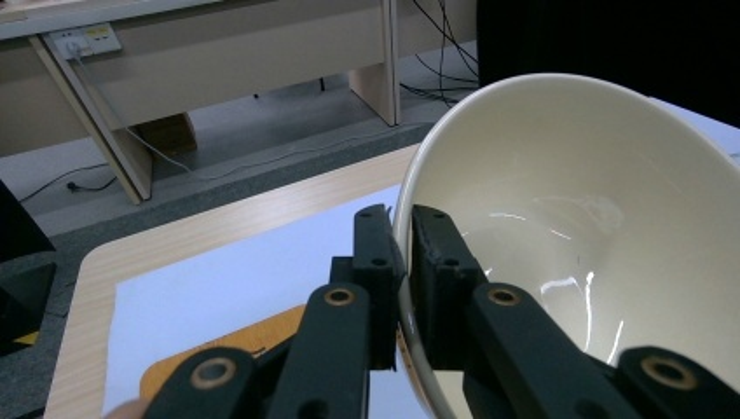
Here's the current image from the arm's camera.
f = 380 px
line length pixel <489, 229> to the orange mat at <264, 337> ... 23cm
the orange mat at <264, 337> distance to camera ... 30cm
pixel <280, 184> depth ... 161cm
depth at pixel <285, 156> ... 178cm
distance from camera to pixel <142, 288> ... 36cm
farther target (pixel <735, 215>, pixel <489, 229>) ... Pixel <489, 229>
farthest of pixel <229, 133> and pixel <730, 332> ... Pixel <229, 133>
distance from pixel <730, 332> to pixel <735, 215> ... 3cm
